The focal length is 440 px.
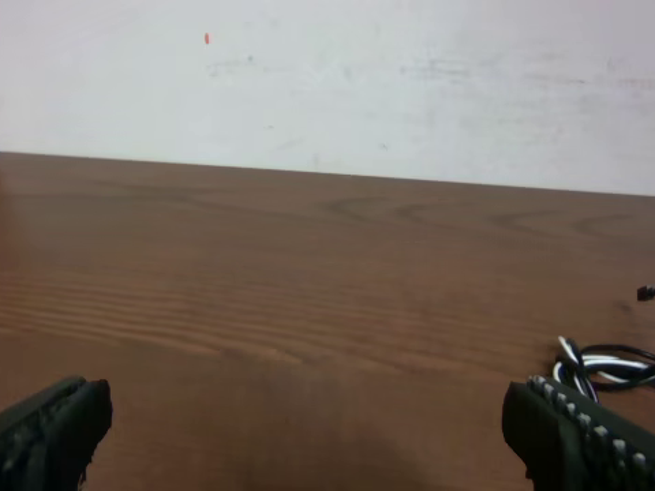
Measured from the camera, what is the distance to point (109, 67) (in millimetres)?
557

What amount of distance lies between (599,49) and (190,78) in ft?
1.60

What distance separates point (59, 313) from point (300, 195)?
0.30 metres

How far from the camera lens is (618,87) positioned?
0.54 m

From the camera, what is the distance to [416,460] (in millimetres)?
262

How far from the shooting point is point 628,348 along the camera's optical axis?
13.04 inches

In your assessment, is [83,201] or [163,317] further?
[83,201]

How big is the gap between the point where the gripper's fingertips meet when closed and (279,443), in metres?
0.19

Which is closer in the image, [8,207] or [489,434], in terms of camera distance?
[489,434]

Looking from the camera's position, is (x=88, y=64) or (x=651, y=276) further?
(x=88, y=64)

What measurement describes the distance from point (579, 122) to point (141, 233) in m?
0.54

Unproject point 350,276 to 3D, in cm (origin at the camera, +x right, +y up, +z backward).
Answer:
(2.1, -2.9, -41.5)

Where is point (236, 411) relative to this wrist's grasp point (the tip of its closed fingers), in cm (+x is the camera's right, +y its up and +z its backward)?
(-5.4, -7.3, -18.8)

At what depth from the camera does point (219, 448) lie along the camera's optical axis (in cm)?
26.0

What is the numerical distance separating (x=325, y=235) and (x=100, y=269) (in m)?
0.22

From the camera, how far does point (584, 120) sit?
0.56 m

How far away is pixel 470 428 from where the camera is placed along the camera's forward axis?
0.28 meters

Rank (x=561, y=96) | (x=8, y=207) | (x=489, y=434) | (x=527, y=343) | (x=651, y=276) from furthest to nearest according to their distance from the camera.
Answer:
(x=561, y=96), (x=8, y=207), (x=651, y=276), (x=527, y=343), (x=489, y=434)

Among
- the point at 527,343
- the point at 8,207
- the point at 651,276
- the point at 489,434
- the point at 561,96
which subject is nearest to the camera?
the point at 489,434

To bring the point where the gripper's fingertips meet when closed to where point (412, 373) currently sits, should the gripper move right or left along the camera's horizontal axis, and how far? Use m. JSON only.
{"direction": "right", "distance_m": 0.065}

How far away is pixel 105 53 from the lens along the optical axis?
0.55 metres

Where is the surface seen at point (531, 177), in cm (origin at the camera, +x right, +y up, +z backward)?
(27.1, 9.0, -59.9)

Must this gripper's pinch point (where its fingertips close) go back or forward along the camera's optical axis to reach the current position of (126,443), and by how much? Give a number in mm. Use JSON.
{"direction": "forward", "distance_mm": 164}

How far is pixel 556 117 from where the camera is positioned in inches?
21.92

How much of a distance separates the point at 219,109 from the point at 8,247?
0.29 meters

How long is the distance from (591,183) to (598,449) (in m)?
0.62

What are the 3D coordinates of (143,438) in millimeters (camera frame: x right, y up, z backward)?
(-111, -117, -262)
